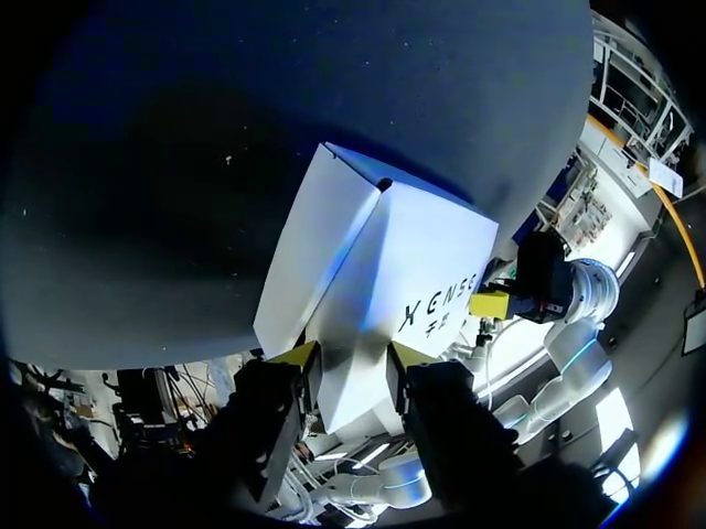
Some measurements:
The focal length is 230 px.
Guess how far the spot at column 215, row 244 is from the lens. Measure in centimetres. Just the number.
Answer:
9.6
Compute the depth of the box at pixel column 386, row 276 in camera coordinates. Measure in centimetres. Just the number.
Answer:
9.0
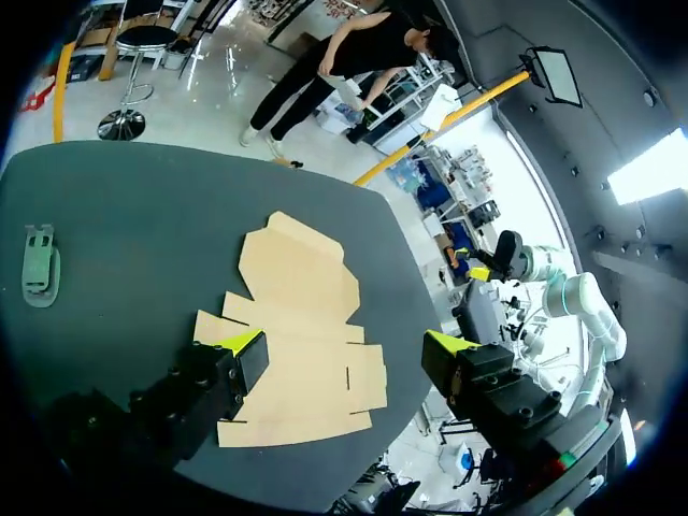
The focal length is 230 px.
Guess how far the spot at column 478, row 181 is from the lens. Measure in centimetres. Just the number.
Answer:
403.6
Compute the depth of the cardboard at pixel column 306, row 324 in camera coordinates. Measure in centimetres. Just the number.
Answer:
35.5
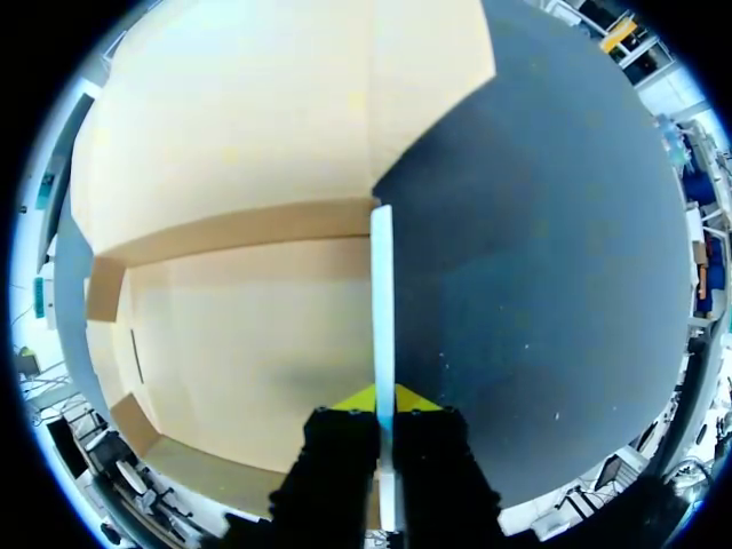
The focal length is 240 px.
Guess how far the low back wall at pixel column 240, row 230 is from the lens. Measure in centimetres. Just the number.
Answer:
9.9
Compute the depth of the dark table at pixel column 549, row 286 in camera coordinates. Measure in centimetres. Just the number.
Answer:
10.8
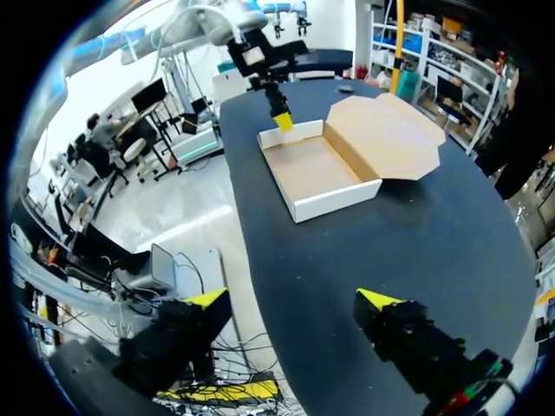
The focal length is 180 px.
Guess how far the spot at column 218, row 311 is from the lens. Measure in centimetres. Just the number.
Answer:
8.4
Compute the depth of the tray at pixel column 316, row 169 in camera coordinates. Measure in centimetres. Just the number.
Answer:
31.4
